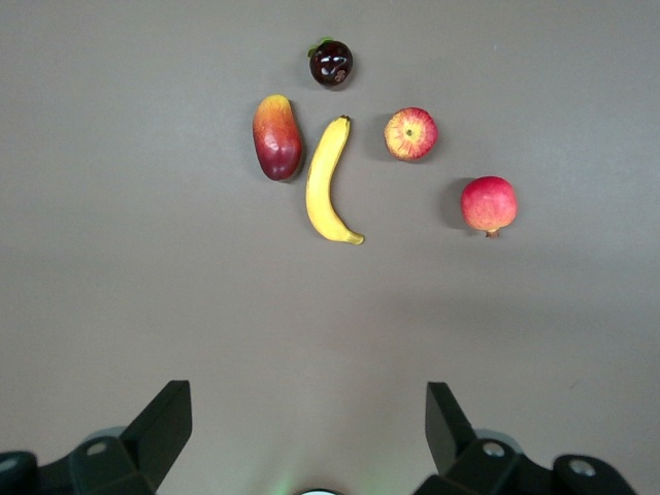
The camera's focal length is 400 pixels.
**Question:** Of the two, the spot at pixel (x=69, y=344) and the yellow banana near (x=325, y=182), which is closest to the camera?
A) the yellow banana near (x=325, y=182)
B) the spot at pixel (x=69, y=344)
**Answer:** A

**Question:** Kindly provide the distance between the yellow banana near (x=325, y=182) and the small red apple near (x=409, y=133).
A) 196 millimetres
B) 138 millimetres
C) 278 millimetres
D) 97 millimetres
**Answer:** B

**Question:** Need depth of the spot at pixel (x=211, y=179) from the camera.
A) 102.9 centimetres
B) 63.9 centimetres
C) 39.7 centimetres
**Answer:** B

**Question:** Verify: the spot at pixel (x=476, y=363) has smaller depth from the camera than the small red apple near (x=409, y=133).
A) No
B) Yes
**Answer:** A

